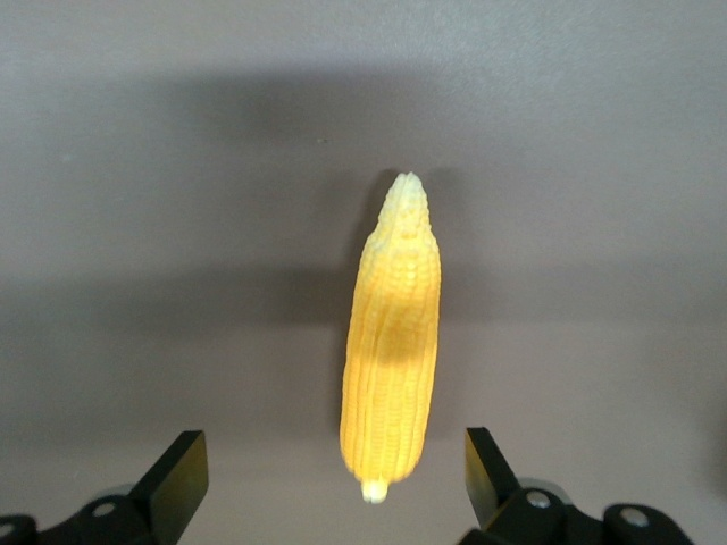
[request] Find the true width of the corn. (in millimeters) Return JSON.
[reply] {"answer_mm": 43}
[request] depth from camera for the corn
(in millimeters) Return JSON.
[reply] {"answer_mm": 201}
